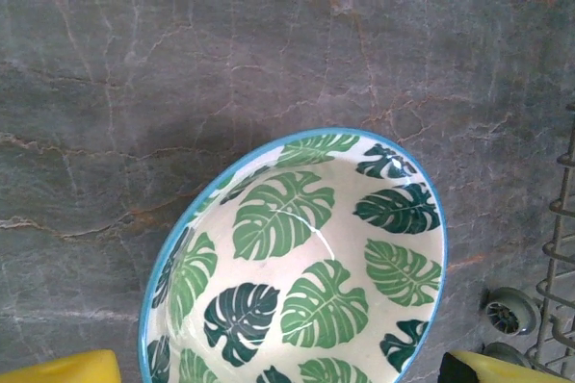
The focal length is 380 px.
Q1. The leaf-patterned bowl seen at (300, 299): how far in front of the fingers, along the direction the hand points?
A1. 8.0 centimeters

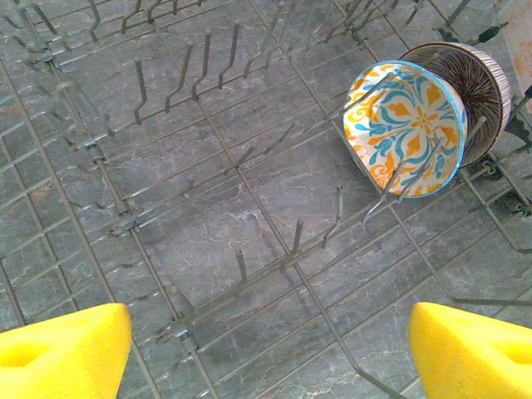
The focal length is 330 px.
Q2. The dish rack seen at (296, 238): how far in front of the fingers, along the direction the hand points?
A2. 20.7 centimeters

